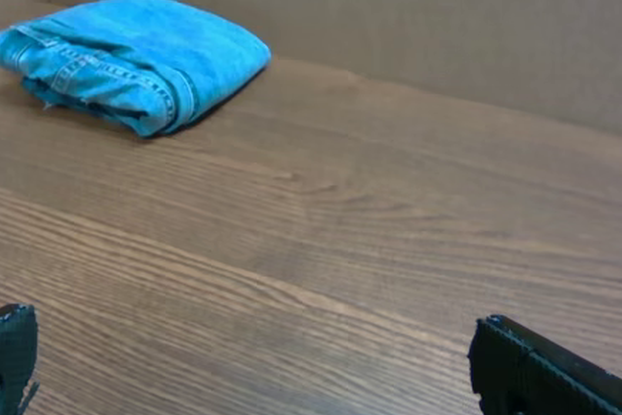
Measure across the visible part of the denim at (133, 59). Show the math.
True span ≈ 21.3 cm
Opposite edges: (23, 22), (232, 93)
Span in the image = √((232 − 23)² + (93 − 22)²) = 221 px
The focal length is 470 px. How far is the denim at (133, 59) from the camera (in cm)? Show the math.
Depth = focal length × true span / span in the image = 470 × 21.3 / 221 = 45.3 cm
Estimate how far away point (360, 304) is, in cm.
30.4
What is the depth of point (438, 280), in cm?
32.8
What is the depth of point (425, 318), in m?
0.300
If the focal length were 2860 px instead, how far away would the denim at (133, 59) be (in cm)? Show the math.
Depth = focal length × true span / span in the image = 2860 × 21.3 / 221 = 275.6 cm
